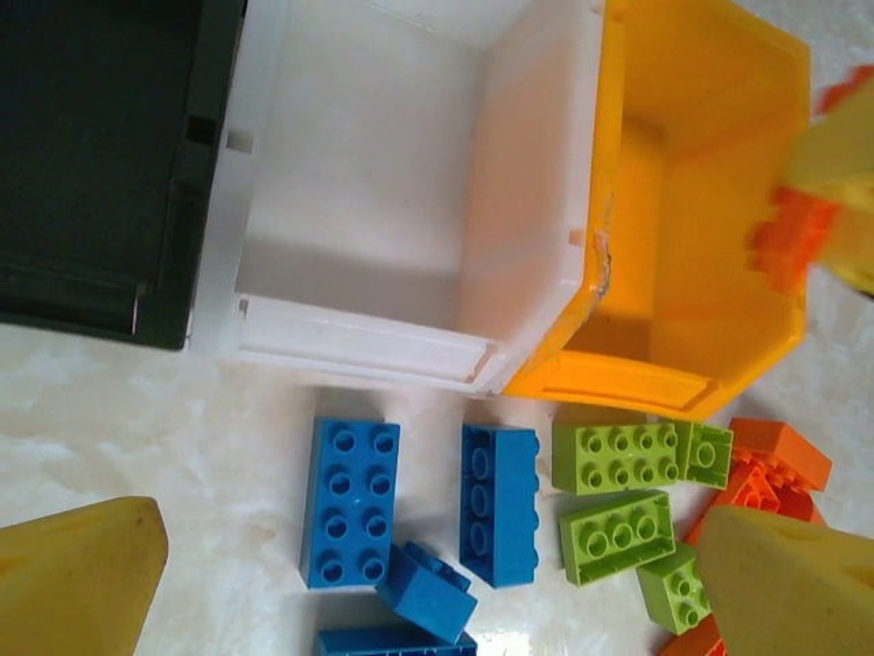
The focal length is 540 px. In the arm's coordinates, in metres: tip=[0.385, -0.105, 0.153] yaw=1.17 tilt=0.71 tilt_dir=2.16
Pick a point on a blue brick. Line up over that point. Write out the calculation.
Blue brick: at (353, 457)
Spot straight below the gripper: (287, 453)
Gap right in the image ≈ 0.022 m
Gap up in the image ≈ 0.000 m
Image right, in the arm's axes = (cos(yaw), sin(yaw)) = (cos(1.17), sin(1.17)) = (0.390, 0.921)
Image up, in the arm's axes = (-sin(yaw), cos(yaw)) = (-0.921, 0.390)
Move = gap right × image right + gap up × image up = 0.022 × (0.390, 0.921) + 0.000 × (-0.921, 0.390) = (0.009, 0.020) m
New position = tip + move = (0.385, -0.105) + (0.009, 0.020) = (0.394, -0.085) m
Distance to move = √(0.009² + 0.020²) = 0.022 m
Lined up before moving (within 0.02 m)? 0.022 ≥ 0.02, so no
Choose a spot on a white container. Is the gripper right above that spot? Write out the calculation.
White container: at (399, 204)
Spot straight below the gripper: (287, 453)
Gap right in the image ≈ 0.045 m
Gap up in the image ≈ 0.109 m
Image right, in the arm's axes = (cos(yaw), sin(yaw)) = (cos(1.17), sin(1.17)) = (0.390, 0.921)
Image up, in the arm's axes = (-sin(yaw), cos(yaw)) = (-0.921, 0.390)
Move = gap right × image right + gap up × image up = 0.045 × (0.390, 0.921) + 0.109 × (-0.921, 0.390) = (-0.083, 0.084) m
New position = tip + move = (0.385, -0.105) + (-0.083, 0.084) = (0.302, -0.021) m
Distance to move = √((-0.083)² + 0.084²) = 0.118 m
Lined up (within 0.02 m)? 0.118 ≥ 0.02, so no
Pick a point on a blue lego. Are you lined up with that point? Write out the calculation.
Blue lego: at (424, 588)
Spot straight below the gripper: (287, 453)
Gap right in the image ≈ 0.047 m
Gap up in the image ≈ -0.050 m
Image right, in the arm's axes = (cos(yaw), sin(yaw)) = (cos(1.17), sin(1.17)) = (0.390, 0.921)
Image up, in the arm's axes = (-sin(yaw), cos(yaw)) = (-0.921, 0.390)
Move = gap right × image right + gap up × image up = 0.047 × (0.390, 0.921) + (-0.050) × (-0.921, 0.390) = (0.064, 0.024) m
New position = tip + move = (0.385, -0.105) + (0.064, 0.024) = (0.449, -0.081) m
Distance to move = √(0.064² + 0.024²) = 0.068 m
Lined up (within 0.02 m)? 0.068 ≥ 0.02, so no
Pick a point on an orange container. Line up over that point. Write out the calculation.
Orange container: at (702, 110)
Spot straight below the gripper: (287, 453)
Gap right in the image ≈ 0.204 m
Gap up in the image ≈ 0.175 m
Image right, in the arm's axes = (cos(yaw), sin(yaw)) = (cos(1.17), sin(1.17)) = (0.390, 0.921)
Image up, in the arm's axes = (-sin(yaw), cos(yaw)) = (-0.921, 0.390)
Move = gap right × image right + gap up × image up = 0.204 × (0.390, 0.921) + 0.175 × (-0.921, 0.390) = (-0.082, 0.256) m
New position = tip + move = (0.385, -0.105) + (-0.082, 0.256) = (0.303, 0.151) m
Distance to move = √((-0.082)² + 0.256²) = 0.269 m
Lined up before moving (within 0.02 m)? 0.269 ≥ 0.02, so no
